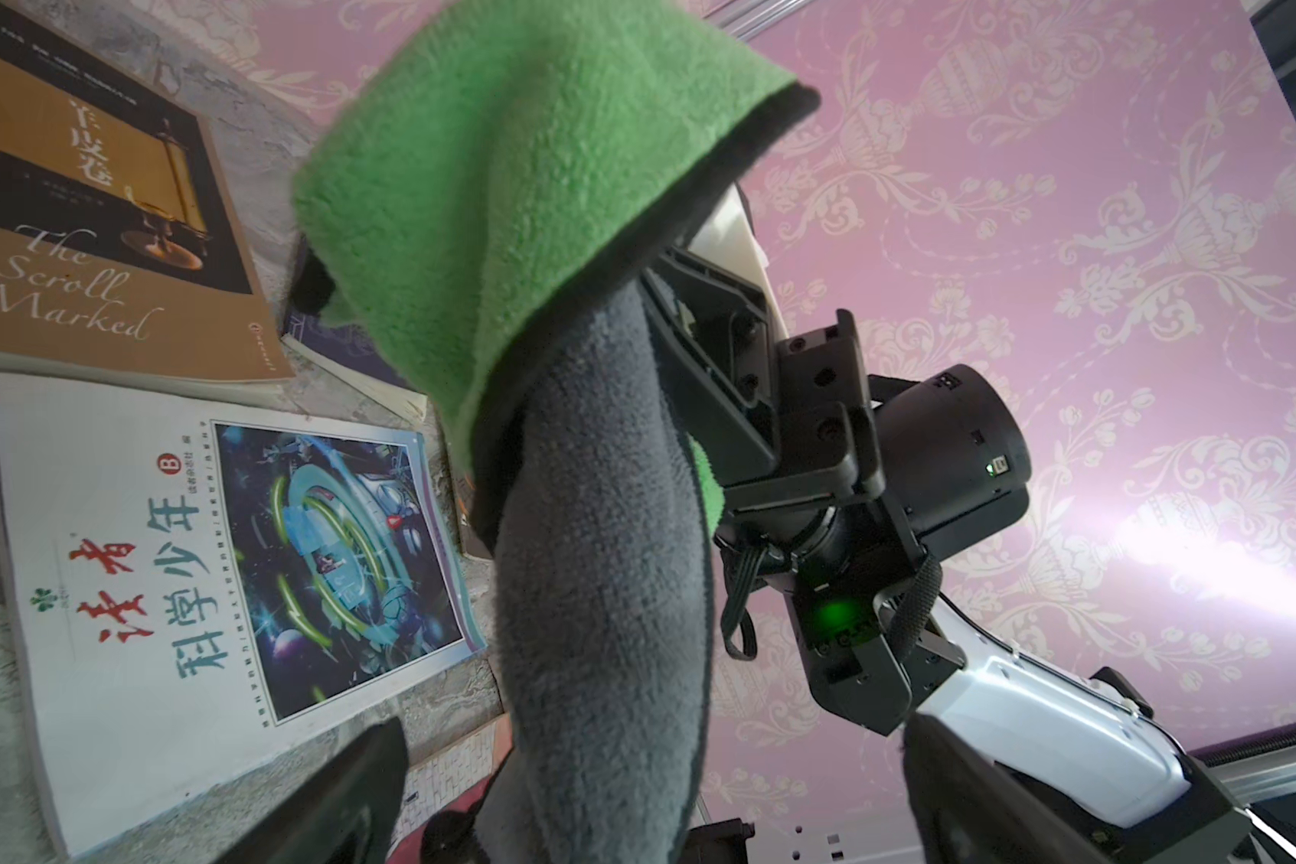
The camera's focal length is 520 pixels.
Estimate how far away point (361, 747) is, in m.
0.085
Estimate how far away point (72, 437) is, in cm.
23.6
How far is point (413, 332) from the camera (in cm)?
10.0
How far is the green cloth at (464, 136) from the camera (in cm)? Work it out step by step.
Actual size ≈ 4.7 cm
Edges: (384, 70), (601, 251)
Size in pixels = √((601 - 384)² + (251 - 70)²) = 283 px
Distance from the camera = focal length × actual size / size in pixels = 520 × 4.7 / 283 = 8.6 cm
